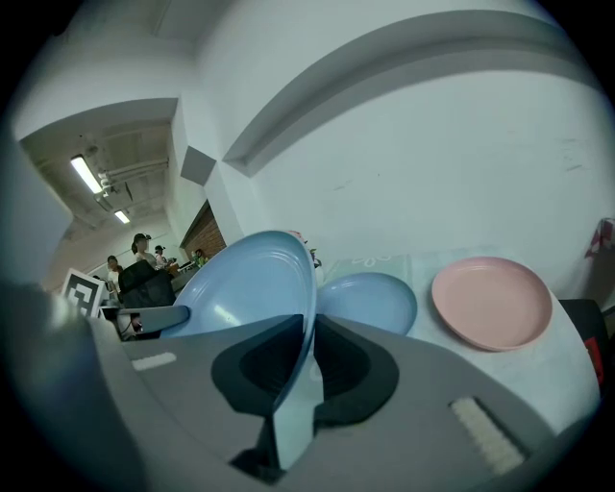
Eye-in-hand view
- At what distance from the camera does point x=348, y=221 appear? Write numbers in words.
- sixty-three centimetres
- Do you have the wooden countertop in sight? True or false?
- false
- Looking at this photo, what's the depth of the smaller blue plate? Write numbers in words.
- thirty-one centimetres
